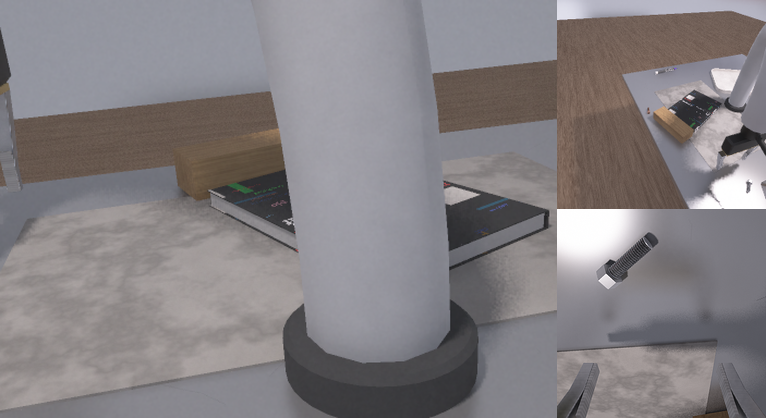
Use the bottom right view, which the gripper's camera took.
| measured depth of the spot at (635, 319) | 0.134m. |
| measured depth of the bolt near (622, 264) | 0.098m. |
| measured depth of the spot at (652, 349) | 0.152m. |
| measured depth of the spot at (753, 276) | 0.114m. |
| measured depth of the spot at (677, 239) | 0.099m. |
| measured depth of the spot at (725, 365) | 0.120m. |
